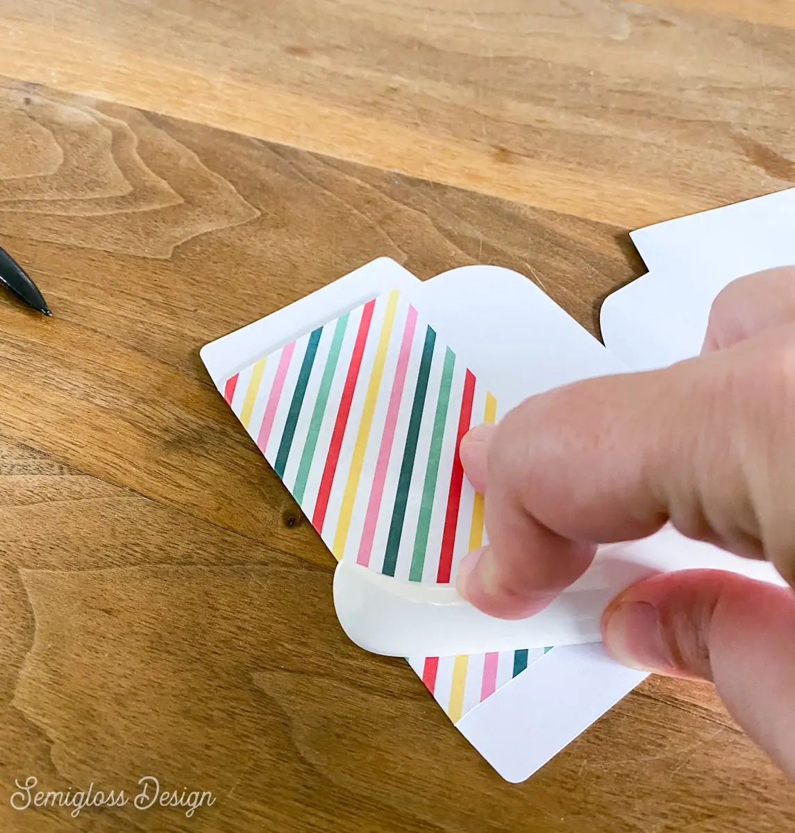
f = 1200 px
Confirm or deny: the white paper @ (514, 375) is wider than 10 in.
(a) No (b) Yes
a
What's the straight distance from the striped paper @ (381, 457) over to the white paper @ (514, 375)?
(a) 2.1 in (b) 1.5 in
b
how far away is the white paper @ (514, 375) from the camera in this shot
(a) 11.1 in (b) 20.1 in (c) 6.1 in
a
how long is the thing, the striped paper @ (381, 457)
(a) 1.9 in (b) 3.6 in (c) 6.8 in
b
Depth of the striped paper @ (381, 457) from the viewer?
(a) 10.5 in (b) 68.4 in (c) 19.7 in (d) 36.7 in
a
